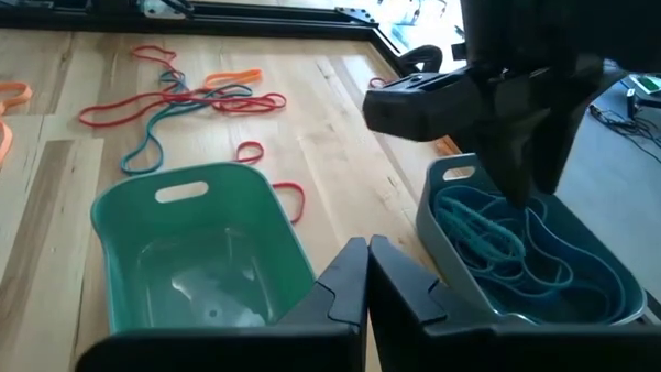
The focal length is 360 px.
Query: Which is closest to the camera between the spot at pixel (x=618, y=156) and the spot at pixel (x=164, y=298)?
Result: The spot at pixel (x=164, y=298) is closest.
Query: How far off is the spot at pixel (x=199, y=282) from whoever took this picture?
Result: I'd estimate 24.1cm.
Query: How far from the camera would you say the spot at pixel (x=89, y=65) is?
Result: The spot at pixel (x=89, y=65) sits about 40.4cm away.
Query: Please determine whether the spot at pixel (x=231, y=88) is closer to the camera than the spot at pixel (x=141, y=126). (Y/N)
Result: N
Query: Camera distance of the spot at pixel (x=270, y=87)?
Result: I'd estimate 43.4cm.
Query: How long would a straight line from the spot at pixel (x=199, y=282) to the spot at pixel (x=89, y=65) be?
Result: I'd say 31.6cm.
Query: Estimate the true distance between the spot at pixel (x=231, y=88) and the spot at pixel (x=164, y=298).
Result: Around 26.5cm, point to point.
